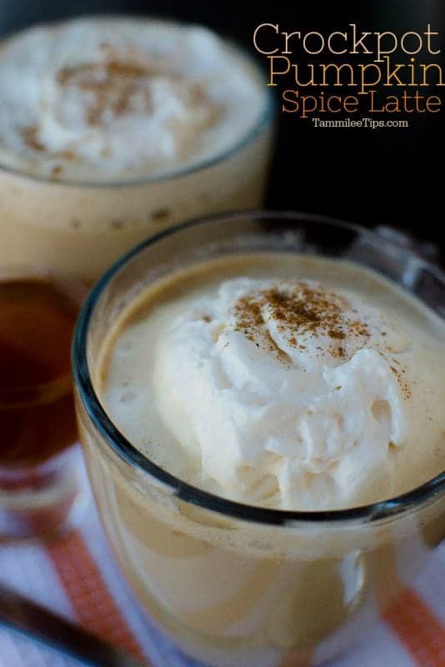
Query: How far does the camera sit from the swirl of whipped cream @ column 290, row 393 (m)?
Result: 0.275 meters
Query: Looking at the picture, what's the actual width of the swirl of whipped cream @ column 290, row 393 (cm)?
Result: 5.8 centimeters
